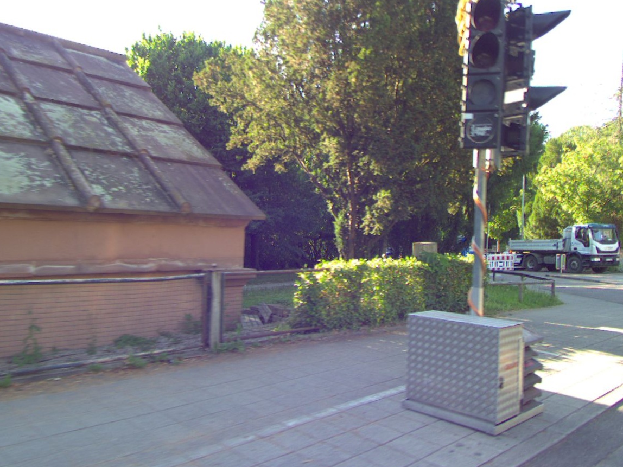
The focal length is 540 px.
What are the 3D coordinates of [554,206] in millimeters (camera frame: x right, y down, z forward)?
(23160, -2489, 54501)

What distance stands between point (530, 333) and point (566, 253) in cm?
2443

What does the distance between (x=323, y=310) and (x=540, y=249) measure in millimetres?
32053

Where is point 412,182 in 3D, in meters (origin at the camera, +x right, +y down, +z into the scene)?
(1.76, -0.87, 9.81)

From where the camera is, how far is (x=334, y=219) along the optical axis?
10.7m

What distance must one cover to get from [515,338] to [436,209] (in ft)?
27.9

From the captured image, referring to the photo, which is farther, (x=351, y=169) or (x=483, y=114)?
(x=351, y=169)

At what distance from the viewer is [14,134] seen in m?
6.38

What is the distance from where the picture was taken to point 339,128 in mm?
9764

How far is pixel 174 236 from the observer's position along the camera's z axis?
7.23 meters

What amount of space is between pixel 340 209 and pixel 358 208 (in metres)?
0.38

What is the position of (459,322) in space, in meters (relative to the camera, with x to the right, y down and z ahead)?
(2.44, 1.43, 9.22)

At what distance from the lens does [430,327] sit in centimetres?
854

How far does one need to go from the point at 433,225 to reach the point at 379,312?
10.0 metres

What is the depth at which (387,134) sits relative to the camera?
27.8 ft

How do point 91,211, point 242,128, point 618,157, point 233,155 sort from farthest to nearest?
point 618,157 > point 233,155 > point 242,128 > point 91,211

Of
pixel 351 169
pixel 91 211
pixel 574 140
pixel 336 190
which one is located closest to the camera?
pixel 91 211

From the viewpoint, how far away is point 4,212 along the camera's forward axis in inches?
217

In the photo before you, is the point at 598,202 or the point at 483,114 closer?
the point at 483,114

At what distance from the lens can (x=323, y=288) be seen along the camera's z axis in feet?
24.7

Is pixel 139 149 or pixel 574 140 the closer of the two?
pixel 139 149

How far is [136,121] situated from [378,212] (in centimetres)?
430

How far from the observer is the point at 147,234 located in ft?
22.6
